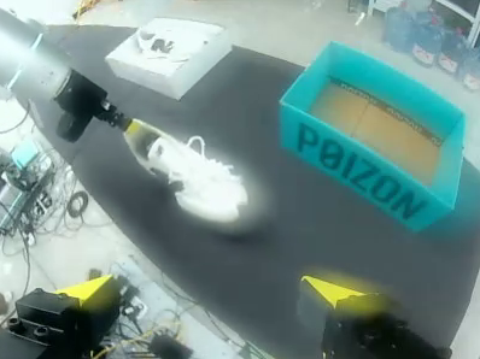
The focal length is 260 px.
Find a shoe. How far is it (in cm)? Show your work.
Location: (210, 192)
Edge pixels: (137, 120), (239, 218)
Apparent size = sqrt((239 - 137)^2 + (218 - 120)^2) = 141 px
Actual size: about 26.1 cm
Depth = focal length * actual size / apparent size = 260 * 26.1 / 141 = 48.1 cm
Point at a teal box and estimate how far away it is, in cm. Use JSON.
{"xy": [344, 158], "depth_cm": 45.6}
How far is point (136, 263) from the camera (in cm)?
128.1
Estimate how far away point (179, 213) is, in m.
0.595
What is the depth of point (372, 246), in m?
0.457
